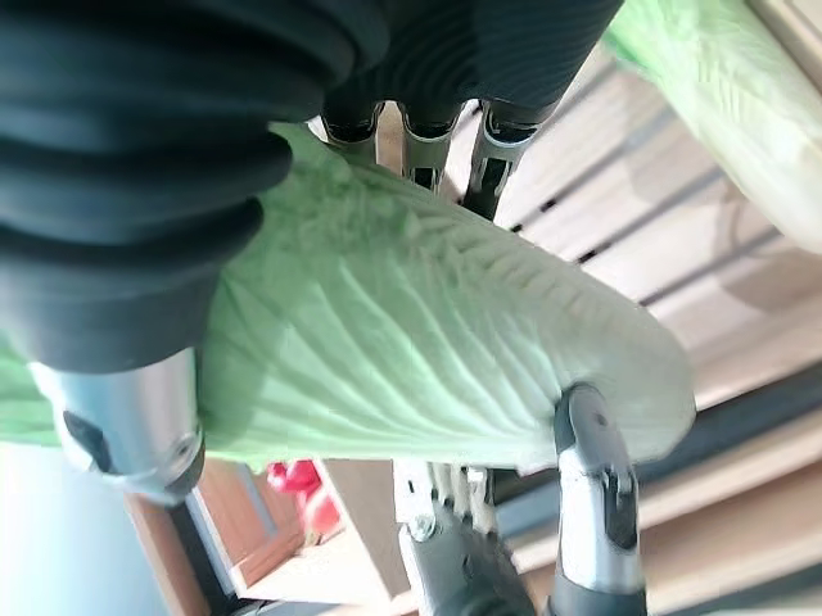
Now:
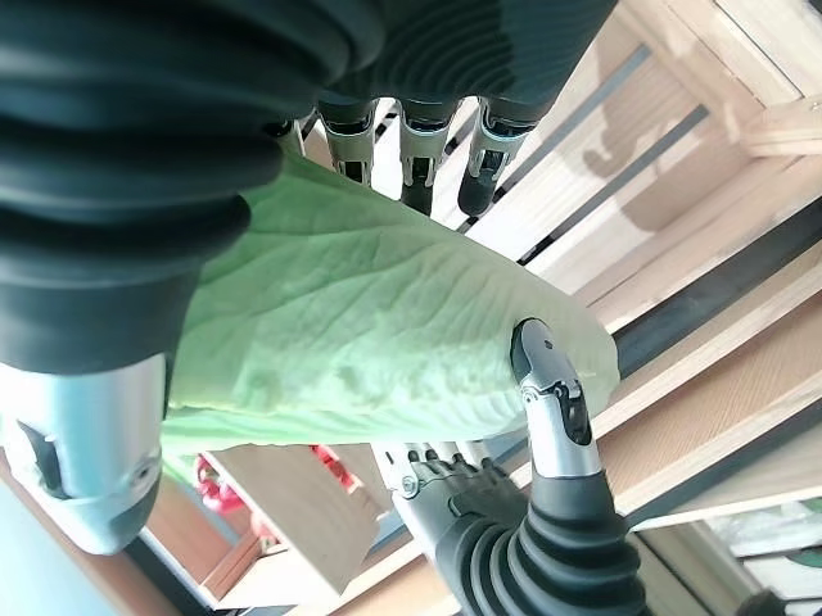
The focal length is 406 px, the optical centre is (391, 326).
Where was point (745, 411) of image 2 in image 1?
out of view
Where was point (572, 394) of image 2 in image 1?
moved
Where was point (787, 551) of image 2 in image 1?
out of view
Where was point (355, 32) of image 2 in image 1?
on the gripper
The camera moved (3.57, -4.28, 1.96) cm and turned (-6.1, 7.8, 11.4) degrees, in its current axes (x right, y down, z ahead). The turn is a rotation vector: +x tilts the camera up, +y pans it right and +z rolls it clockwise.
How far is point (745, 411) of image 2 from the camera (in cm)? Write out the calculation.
In image 1: out of view, so can't triangulate
Depth ≈ 29.6 cm
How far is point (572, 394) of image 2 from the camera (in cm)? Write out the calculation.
In image 1: it moved, so can't triangulate
Depth ≈ 13.8 cm
